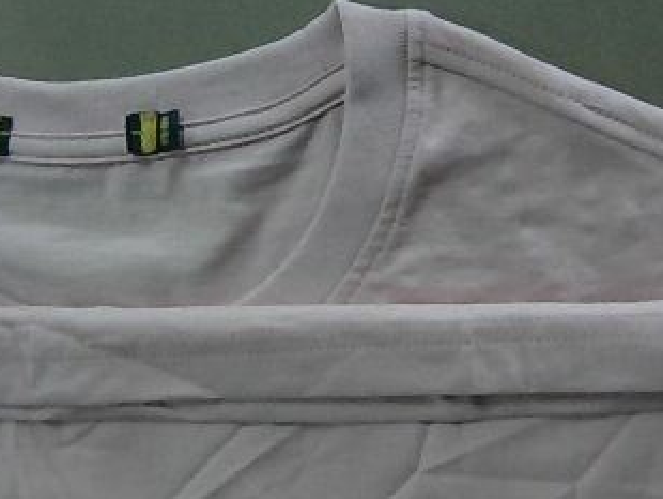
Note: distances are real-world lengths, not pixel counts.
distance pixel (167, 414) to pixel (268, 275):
51 millimeters
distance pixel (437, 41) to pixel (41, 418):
160 millimeters
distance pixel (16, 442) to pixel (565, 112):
187 millimeters
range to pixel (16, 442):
300 millimeters
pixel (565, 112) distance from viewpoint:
254 millimeters
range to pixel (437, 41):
262 millimeters
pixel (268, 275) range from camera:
279 millimeters
